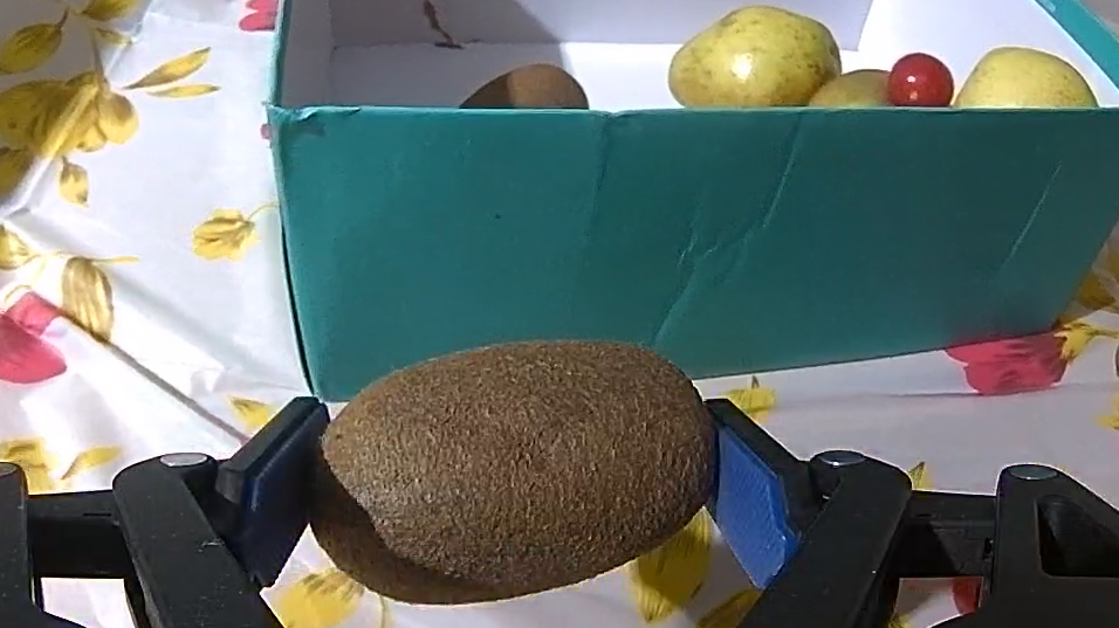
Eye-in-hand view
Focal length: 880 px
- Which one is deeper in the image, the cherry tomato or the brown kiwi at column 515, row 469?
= cherry tomato
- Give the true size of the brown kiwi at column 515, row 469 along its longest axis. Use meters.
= 0.061
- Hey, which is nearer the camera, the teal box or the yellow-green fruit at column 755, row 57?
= teal box
